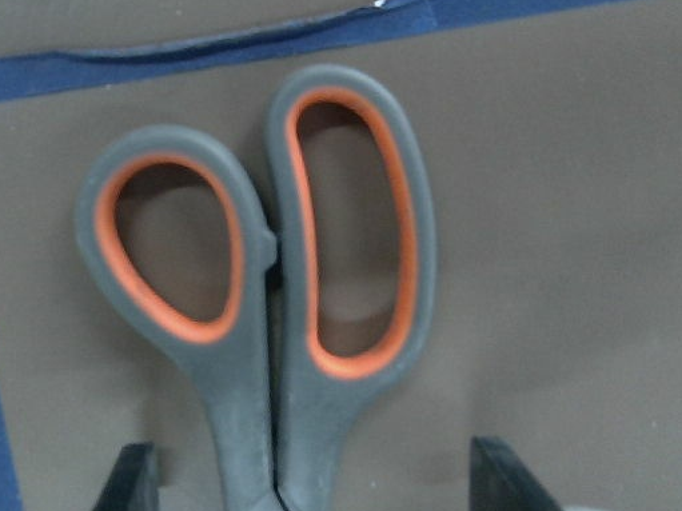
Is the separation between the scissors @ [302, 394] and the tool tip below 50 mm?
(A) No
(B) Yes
B
